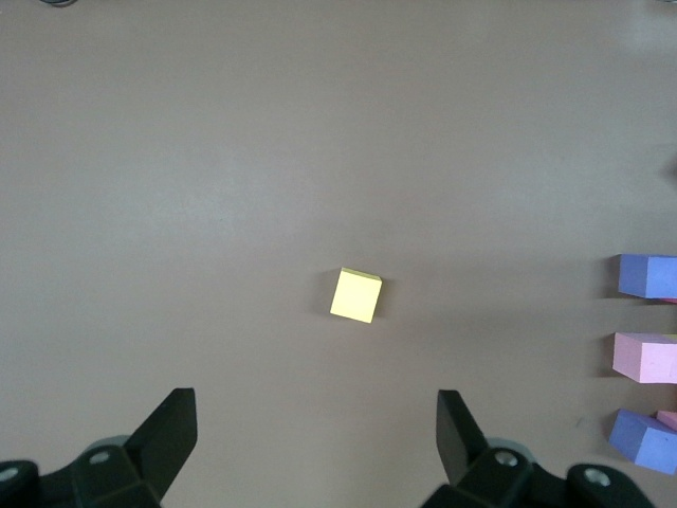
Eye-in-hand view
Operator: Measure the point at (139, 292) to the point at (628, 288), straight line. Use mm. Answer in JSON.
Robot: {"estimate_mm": 755}
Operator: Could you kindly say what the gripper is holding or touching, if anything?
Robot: Nothing
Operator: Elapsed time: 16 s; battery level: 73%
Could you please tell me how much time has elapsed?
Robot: The elapsed time is 16 seconds.
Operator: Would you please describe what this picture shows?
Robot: A plain grey surface is seen from above with a small yellow cube near the middle, blue and pink blocks along the right edge, and two black gripper fingers at the bottom.
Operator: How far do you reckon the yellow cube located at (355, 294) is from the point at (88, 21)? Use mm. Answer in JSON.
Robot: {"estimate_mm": 583}
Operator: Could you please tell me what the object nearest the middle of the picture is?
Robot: A yellow cube
